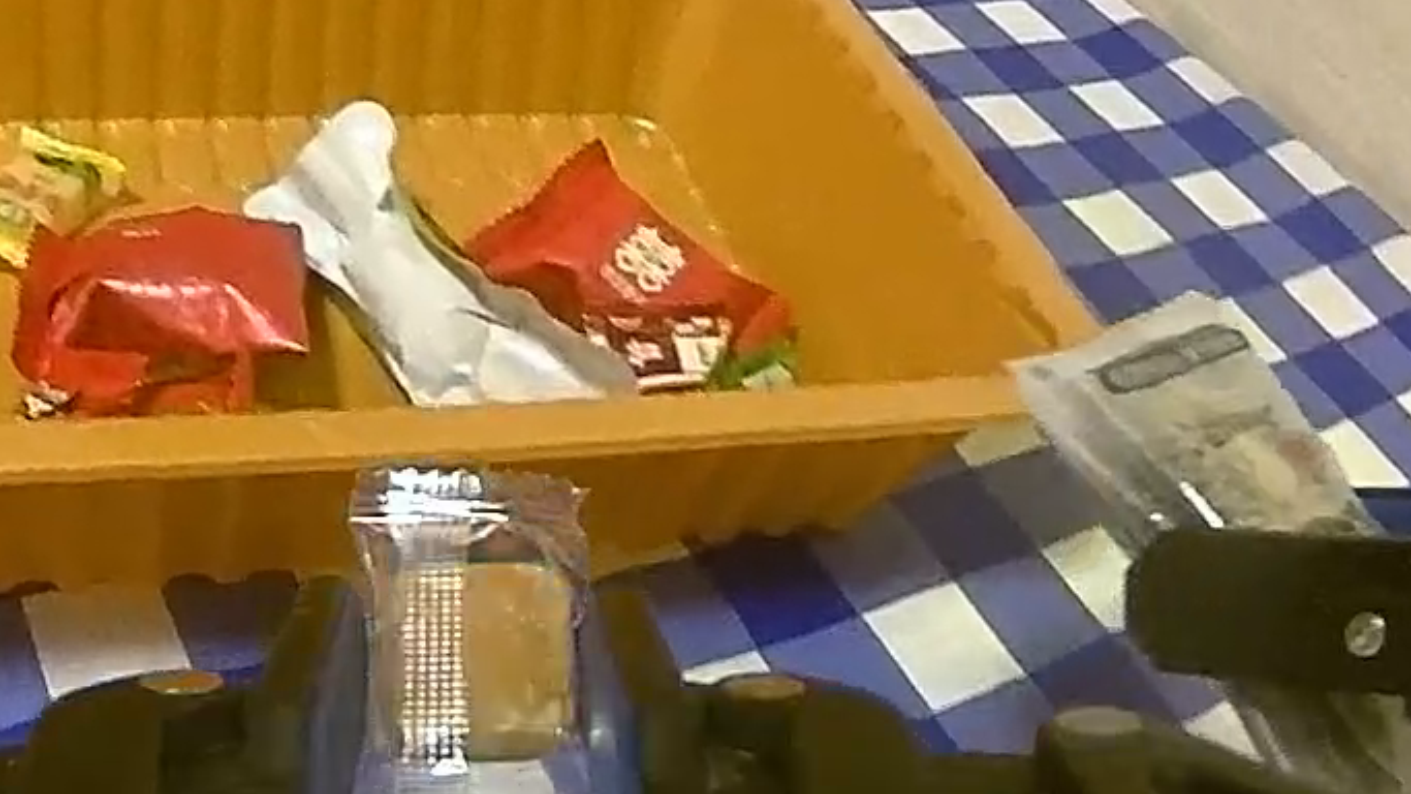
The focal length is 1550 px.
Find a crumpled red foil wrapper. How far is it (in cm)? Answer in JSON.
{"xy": [151, 311], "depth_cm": 32.2}
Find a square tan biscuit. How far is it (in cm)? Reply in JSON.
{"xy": [472, 662], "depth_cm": 15.5}
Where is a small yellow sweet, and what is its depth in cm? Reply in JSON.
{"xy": [27, 197], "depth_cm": 36.0}
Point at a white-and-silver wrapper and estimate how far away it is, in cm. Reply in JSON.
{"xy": [399, 280], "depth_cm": 34.5}
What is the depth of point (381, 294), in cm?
34.6
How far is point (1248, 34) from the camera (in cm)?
54.4
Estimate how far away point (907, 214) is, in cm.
35.1
